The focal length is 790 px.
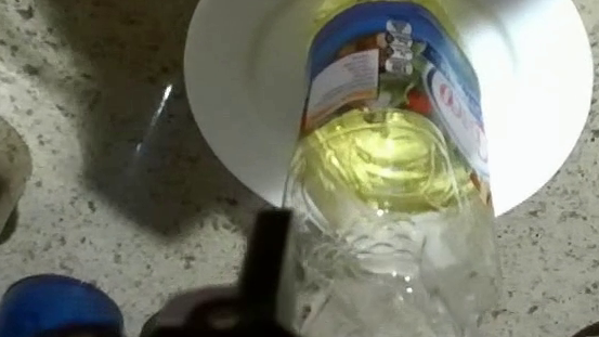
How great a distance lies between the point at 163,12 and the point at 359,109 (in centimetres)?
16.3

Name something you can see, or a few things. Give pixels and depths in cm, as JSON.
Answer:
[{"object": "plate", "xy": [242, 51], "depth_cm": 43.7}, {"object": "bottle", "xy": [388, 72], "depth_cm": 33.6}]

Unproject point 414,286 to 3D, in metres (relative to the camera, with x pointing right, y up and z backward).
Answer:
(0.041, -0.042, -0.282)

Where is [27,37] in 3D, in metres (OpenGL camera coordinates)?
(-0.154, 0.075, -0.464)

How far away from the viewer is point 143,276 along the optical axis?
59.9cm

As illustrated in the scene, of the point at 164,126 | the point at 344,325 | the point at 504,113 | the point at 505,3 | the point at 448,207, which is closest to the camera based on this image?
the point at 344,325

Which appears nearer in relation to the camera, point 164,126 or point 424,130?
point 424,130

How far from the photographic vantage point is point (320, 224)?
12.24 inches

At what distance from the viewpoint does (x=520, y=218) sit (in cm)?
51.4

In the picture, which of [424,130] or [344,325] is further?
[424,130]

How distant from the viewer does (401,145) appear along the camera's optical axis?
1.049 feet

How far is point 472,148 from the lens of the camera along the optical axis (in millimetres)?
351

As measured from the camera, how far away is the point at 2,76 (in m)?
0.48

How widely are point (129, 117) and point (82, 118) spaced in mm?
29

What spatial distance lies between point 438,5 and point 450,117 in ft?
0.26

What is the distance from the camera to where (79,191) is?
21.44 inches

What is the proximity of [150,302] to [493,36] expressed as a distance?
1.129 feet

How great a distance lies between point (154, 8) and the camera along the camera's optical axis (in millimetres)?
439
